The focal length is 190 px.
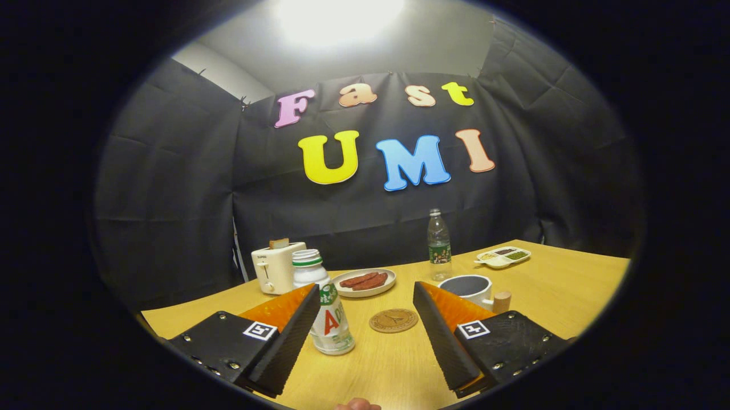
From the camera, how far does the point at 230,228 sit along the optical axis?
0.80 meters

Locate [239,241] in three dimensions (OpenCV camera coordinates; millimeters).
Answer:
(-728, 189, 843)

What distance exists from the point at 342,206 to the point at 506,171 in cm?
95.1

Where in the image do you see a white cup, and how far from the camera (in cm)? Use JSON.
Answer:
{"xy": [469, 287], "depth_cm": 23.1}

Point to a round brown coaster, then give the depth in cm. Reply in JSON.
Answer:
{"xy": [394, 320], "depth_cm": 25.8}

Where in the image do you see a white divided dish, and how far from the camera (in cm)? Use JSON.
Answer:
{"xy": [505, 257], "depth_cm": 43.2}

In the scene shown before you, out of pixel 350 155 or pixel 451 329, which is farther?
pixel 350 155

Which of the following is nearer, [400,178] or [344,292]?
[344,292]

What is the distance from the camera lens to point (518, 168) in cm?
80.9

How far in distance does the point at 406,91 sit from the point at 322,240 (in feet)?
3.79

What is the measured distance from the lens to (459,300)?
0.10 metres

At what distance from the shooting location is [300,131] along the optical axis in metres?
0.95

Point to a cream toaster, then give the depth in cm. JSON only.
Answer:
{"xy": [275, 266], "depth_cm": 43.3}

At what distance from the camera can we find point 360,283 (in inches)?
18.15

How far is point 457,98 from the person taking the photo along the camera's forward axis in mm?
924

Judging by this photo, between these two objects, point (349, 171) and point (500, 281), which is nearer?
point (500, 281)

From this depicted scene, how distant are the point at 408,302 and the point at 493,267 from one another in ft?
0.89

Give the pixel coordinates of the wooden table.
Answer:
(559, 296)

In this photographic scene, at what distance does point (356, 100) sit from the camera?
97.4cm

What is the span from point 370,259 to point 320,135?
0.81 m

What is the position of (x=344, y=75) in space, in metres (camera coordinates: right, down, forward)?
(-0.198, -1.195, 1.038)

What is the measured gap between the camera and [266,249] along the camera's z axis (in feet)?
1.58

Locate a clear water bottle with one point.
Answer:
(438, 245)
